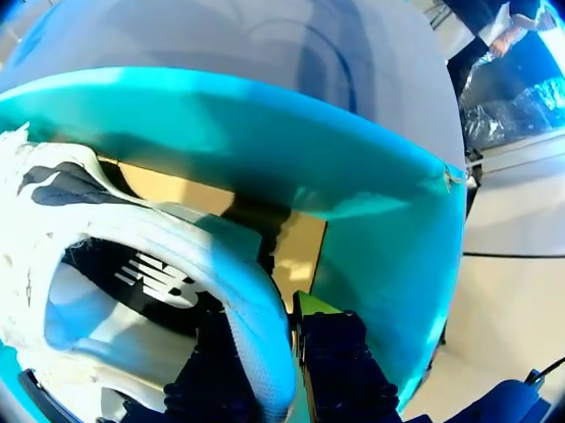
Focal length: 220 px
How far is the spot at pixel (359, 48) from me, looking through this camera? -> About 23.6 cm.
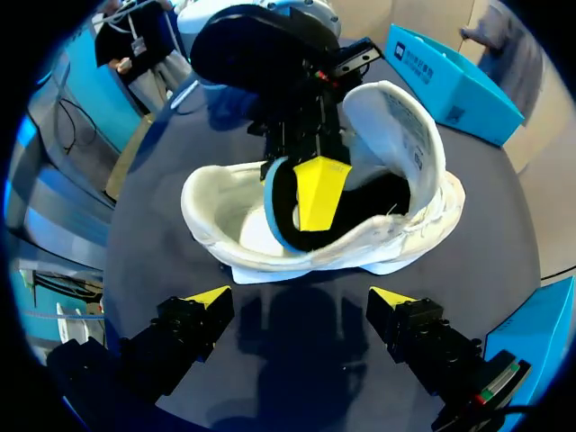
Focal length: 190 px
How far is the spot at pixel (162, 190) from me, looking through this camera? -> About 23.6 cm.
